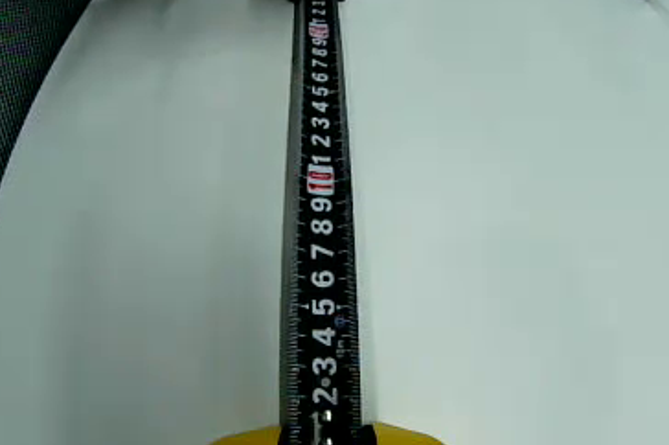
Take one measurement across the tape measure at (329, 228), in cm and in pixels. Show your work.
Physical size ~ 2.3 cm
Endpoints: (287, 228), (353, 228)
Size in pixels = 353 - 287 = 66 px
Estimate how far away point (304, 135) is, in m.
0.153
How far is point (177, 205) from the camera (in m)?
0.159
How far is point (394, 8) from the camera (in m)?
0.209
